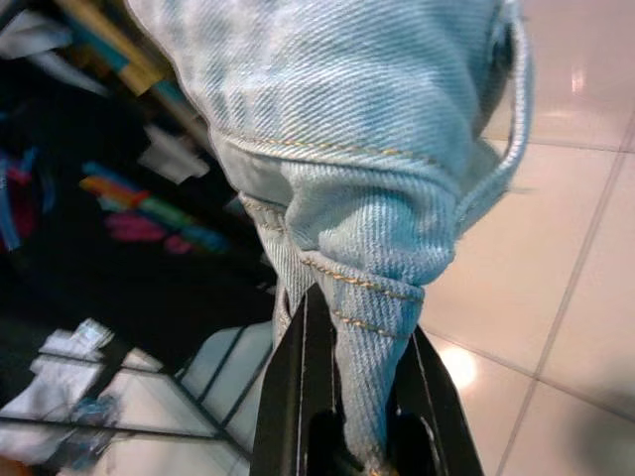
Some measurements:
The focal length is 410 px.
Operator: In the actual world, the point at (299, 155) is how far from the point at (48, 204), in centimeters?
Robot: Roughly 58.8 cm
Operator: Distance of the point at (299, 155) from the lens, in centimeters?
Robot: Roughly 7.4 cm
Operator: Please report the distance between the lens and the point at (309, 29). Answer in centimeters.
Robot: Roughly 7.2 cm
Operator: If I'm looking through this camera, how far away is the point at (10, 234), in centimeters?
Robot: Roughly 50.1 cm
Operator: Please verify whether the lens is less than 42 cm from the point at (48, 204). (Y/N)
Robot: N
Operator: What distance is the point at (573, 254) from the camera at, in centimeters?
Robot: Roughly 88.9 cm
